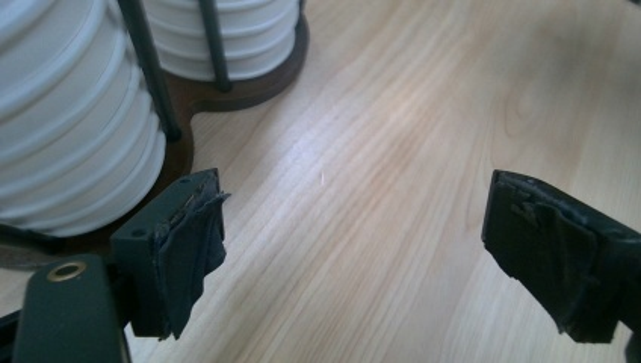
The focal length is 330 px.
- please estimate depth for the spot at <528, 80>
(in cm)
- Estimated at 24.0 centimeters.
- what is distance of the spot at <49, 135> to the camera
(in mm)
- Close to 86 millimeters.
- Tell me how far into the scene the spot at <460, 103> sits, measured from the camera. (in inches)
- That's 8.6 inches.
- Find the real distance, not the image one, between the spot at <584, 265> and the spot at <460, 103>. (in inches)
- Approximately 6.6 inches.
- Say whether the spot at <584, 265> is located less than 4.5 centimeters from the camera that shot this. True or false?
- false
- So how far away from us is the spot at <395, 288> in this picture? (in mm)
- 157 millimeters.
